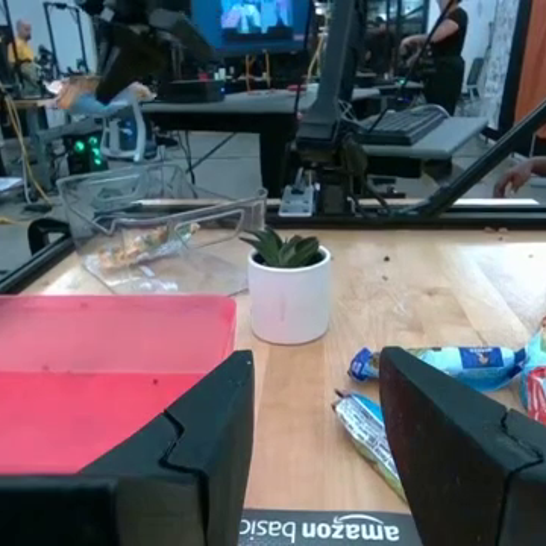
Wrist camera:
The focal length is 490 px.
Q1. is the red tray near (8,381) left of the jaws
(yes/no)
A1. Yes

Q2. Would the jaws have to travel up or down in the wrist-cam image to be aimed directly at the red tray near (8,381)?
A2. Down

Q3. In this picture, how far from the camera is the red tray near (8,381)?
A3. Roughly 15.9 in

